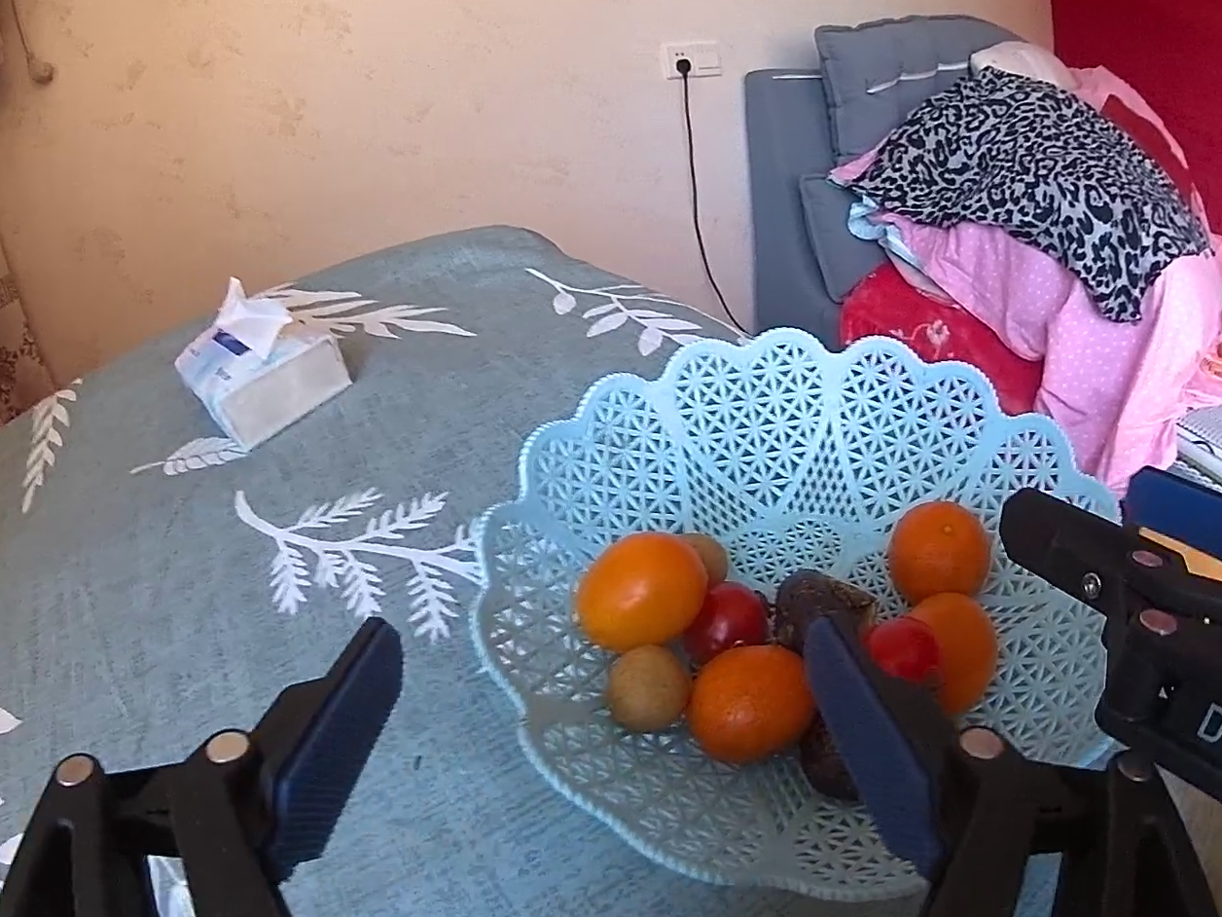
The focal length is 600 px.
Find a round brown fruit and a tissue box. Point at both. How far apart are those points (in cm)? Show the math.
Round brown fruit: pixel (650, 680), depth: about 15.9 cm
Tissue box: pixel (250, 391), depth: about 31.9 cm
Gap across the image: about 25.1 cm
Depth gap = 31.9 - 15.9 = 16.0 cm
Straight-line distance = sqrt(gap across the image^2 + depth gap^2) = sqrt(25.1^2 + 16.0^2) = 29.8 cm
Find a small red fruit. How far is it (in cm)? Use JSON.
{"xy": [732, 619], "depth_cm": 18.1}
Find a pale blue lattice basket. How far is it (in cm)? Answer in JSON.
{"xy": [774, 444], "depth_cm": 25.0}
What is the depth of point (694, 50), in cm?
118.4
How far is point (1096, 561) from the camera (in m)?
0.090
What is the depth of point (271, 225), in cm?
93.4
